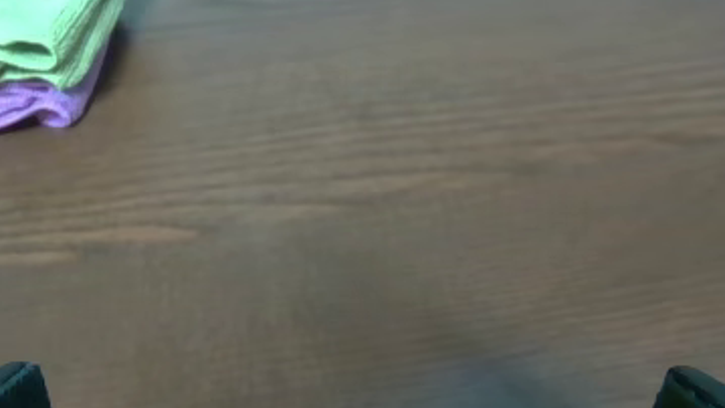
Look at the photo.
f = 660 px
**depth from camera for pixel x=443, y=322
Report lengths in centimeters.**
27.8

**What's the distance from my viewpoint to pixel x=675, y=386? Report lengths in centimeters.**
9.2

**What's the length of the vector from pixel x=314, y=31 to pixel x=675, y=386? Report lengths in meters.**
0.400

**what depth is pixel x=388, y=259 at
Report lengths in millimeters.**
305

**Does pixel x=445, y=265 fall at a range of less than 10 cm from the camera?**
no

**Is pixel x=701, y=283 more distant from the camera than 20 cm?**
yes

